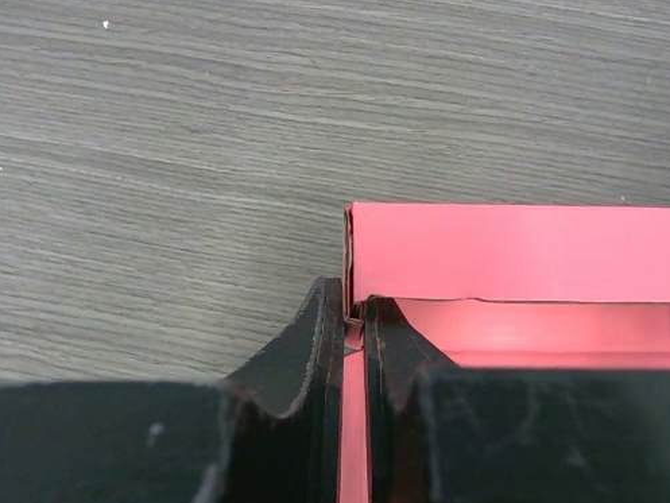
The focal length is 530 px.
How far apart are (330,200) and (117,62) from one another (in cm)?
10.4

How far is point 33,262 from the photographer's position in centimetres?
20.0

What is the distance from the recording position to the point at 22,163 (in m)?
0.208

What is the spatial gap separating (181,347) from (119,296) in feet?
0.098

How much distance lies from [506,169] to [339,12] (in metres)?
0.094

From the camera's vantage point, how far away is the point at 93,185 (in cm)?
20.5

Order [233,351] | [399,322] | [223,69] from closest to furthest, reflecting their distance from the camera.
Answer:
[399,322] < [233,351] < [223,69]

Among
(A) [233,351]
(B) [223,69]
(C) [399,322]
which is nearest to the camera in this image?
(C) [399,322]

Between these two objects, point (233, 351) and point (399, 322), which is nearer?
point (399, 322)

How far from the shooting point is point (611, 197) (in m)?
0.194

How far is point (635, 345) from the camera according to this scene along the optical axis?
18.1 centimetres

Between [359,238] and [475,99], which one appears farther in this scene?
[475,99]

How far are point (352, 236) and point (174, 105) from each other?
0.129 m

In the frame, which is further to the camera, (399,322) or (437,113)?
(437,113)

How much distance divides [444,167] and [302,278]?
6.8cm

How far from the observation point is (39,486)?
1.25 inches

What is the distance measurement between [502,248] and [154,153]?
0.147m

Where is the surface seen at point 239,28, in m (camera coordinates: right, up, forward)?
(-0.039, 0.091, 0.215)

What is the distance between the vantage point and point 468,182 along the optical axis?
0.649ft

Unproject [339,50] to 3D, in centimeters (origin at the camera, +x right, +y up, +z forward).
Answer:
(0.2, 8.1, 21.1)

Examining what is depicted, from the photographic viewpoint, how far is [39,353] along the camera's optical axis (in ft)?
0.634

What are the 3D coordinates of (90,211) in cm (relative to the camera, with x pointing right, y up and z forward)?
(-9.1, 1.5, 20.3)

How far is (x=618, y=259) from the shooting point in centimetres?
10.7
